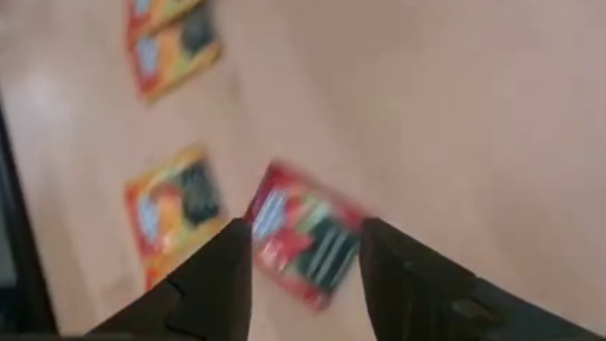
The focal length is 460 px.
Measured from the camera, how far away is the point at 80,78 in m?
0.380

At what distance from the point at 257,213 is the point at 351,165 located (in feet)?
0.226

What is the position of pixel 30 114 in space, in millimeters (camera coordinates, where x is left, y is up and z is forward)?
(250, 51, 402)

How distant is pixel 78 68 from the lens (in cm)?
38.1

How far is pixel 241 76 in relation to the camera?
0.318 m

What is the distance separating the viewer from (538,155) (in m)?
0.245

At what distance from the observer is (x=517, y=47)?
254mm

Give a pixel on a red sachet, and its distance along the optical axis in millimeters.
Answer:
(303, 245), 286 millimeters

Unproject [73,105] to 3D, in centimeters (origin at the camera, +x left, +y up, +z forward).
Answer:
(19.8, 5.6, 38.0)

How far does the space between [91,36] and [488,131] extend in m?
0.321

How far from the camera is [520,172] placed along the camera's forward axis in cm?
24.7

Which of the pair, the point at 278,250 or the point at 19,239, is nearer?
the point at 278,250

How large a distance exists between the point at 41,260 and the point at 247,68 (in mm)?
244

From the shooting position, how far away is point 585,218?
0.771 feet

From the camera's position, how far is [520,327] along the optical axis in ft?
0.214

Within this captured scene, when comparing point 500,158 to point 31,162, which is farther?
point 31,162
